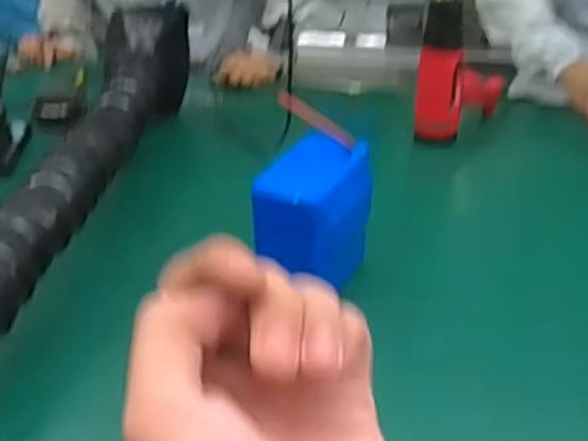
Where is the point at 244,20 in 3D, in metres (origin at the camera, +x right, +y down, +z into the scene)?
(-0.099, -0.409, 1.467)

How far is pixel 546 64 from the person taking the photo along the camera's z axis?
3.914ft

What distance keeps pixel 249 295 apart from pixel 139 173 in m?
0.95

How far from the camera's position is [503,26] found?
1.27 meters

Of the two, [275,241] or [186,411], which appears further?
[275,241]

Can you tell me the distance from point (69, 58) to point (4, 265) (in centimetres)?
84.0

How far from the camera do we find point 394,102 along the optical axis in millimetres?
1300

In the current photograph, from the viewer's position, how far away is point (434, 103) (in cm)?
109.8

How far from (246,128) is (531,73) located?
1.676 feet

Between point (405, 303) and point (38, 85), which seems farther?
point (38, 85)

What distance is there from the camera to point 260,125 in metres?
1.24

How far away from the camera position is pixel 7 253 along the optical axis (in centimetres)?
68.5

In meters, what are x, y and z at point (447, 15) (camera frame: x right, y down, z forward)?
(0.227, -0.304, 1.036)

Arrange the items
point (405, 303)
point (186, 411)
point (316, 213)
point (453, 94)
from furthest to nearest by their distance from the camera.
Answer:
point (453, 94) → point (405, 303) → point (316, 213) → point (186, 411)

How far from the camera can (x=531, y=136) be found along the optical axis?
1245 mm

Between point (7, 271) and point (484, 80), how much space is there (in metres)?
0.84

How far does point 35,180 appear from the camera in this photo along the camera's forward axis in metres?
0.77

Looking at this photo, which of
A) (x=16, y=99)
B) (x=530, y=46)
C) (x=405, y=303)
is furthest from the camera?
(x=16, y=99)

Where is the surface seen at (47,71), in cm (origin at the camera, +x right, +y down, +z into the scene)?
(-46.0, -28.1, 139.0)

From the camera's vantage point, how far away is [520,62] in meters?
1.23

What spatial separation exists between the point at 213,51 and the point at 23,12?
83.7cm

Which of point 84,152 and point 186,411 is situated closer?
point 186,411

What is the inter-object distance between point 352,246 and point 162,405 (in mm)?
610
